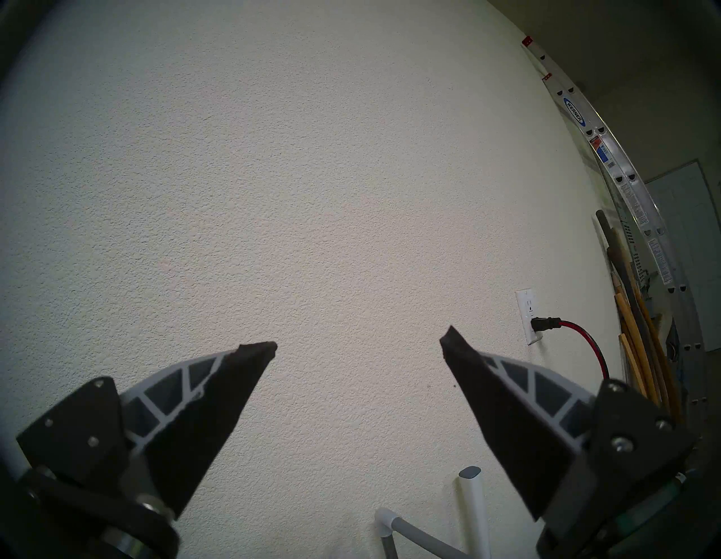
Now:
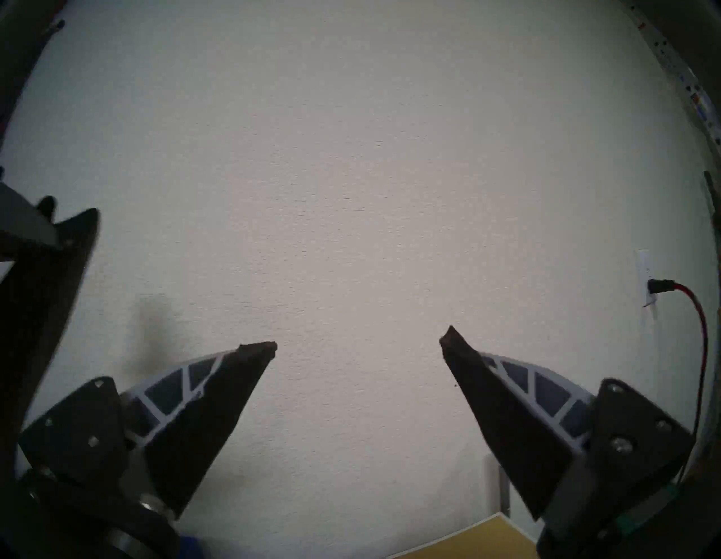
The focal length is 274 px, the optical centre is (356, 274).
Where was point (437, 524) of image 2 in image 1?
out of view
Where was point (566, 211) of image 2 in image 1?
[442, 258]
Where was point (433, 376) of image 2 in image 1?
[299, 445]
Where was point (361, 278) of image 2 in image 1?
[208, 335]
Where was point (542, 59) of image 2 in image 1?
[429, 110]
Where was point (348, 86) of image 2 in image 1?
[215, 120]
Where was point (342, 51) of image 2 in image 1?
[216, 83]
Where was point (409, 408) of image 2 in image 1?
[272, 485]
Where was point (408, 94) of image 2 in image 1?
[282, 135]
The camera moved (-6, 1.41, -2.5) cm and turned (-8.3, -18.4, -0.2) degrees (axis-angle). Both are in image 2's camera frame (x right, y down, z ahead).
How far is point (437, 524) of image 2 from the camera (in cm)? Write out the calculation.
Same point in image 1: out of view, so can't triangulate
Estimated depth: about 29.8 cm
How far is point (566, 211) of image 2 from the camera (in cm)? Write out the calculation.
Same point in image 1: (442, 258)
Lens distortion: too large to triangulate
Estimated depth: about 40.5 cm
